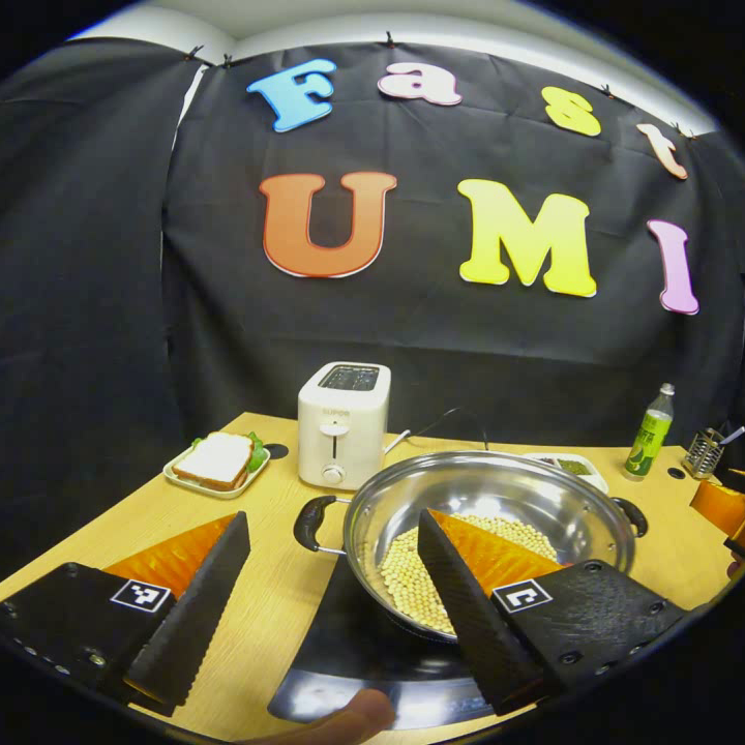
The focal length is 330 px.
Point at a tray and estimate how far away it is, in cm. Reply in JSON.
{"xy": [222, 495], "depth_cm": 39.2}
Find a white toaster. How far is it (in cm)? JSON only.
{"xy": [347, 391], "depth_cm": 44.0}
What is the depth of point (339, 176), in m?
0.619
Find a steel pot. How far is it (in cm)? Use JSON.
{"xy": [462, 482], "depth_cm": 34.3}
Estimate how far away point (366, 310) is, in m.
0.676
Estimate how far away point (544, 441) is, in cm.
66.8
